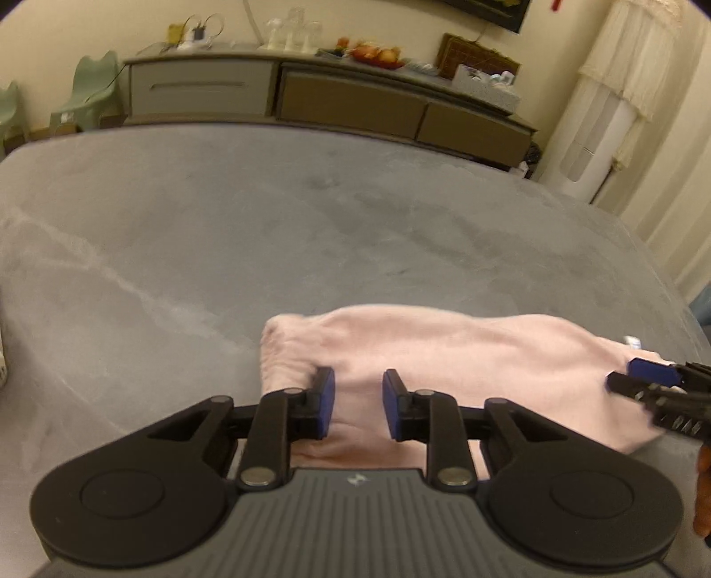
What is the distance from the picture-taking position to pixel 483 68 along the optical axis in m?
1.285

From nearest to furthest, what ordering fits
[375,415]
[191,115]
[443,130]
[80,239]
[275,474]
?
[275,474]
[375,415]
[80,239]
[191,115]
[443,130]

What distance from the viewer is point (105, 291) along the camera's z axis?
177mm

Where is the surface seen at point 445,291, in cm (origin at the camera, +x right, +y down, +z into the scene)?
(6.8, -1.1, 25.3)

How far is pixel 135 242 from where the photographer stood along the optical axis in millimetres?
210

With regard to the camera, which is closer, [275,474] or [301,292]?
[275,474]

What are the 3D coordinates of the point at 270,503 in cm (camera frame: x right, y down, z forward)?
(-1.6, 3.7, 5.3)

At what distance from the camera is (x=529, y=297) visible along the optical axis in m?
0.276

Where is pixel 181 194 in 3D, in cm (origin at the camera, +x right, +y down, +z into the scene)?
(-15.9, -9.9, 25.8)

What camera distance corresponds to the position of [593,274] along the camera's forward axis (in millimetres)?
353

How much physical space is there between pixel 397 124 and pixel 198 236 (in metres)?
1.221

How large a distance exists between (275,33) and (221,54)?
240 millimetres

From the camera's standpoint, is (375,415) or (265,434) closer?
(265,434)

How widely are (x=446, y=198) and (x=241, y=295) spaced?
261mm

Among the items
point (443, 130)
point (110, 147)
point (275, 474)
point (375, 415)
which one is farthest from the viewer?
point (443, 130)

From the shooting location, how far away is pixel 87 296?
0.557ft

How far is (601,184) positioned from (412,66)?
128.8 centimetres

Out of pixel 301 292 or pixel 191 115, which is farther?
pixel 191 115

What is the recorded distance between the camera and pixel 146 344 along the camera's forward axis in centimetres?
16.4

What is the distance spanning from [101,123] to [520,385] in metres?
1.754

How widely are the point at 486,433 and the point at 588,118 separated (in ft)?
6.171

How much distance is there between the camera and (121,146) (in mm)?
299

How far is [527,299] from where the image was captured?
0.274 metres
